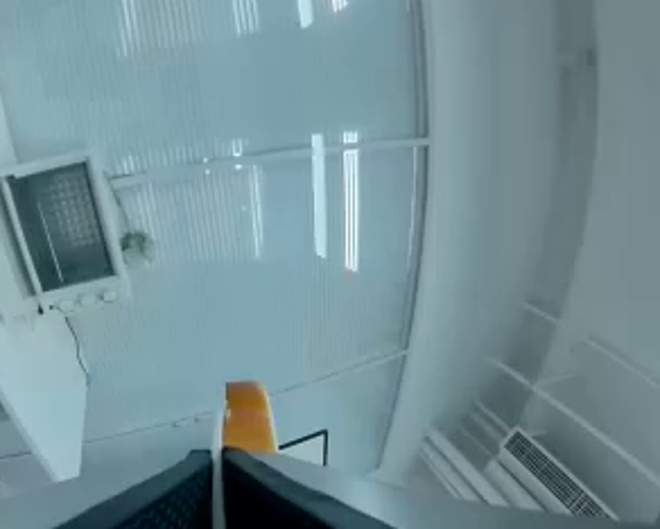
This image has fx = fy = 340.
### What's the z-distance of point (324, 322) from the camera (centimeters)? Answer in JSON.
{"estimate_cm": 163.5}

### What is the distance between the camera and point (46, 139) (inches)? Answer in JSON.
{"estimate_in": 30.7}

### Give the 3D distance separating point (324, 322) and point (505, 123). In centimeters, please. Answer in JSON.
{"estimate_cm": 140.5}

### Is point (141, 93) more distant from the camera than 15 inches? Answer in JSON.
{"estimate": true}

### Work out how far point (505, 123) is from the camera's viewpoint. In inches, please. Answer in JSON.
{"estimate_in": 70.8}

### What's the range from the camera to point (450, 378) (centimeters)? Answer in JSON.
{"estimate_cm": 241.9}

